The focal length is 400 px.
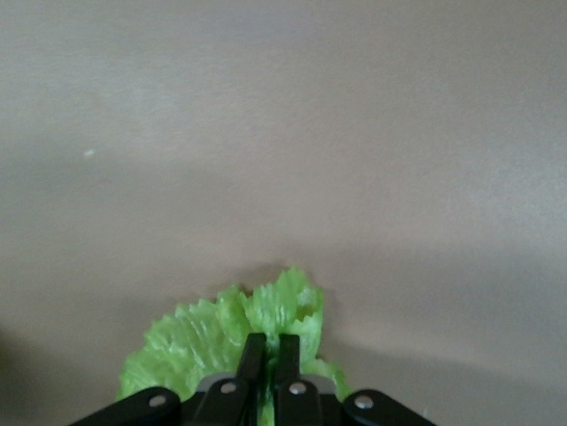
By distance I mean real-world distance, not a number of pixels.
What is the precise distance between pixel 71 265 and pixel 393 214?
0.146 m

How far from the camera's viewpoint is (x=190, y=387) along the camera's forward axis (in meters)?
0.166

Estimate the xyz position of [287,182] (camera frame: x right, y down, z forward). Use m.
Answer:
(0.002, -0.013, 0.175)

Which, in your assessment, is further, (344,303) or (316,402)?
(344,303)

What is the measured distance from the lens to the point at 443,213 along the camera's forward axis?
0.171 m

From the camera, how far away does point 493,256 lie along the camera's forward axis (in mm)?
171

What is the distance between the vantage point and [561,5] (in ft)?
0.533

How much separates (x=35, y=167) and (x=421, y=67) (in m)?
0.175

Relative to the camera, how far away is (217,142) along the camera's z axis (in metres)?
0.176

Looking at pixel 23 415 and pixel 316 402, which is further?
pixel 23 415

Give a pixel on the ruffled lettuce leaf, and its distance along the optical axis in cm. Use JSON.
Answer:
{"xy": [226, 321], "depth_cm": 16.4}

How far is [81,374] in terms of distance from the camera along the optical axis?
0.617 feet

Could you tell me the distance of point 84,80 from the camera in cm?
17.9

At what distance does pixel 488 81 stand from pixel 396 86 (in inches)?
1.55

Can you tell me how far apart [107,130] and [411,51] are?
13.6 centimetres

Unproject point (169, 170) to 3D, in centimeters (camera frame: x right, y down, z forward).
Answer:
(-5.0, -1.8, 17.9)

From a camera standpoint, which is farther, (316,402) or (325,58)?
(325,58)

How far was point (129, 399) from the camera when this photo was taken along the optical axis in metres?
0.113
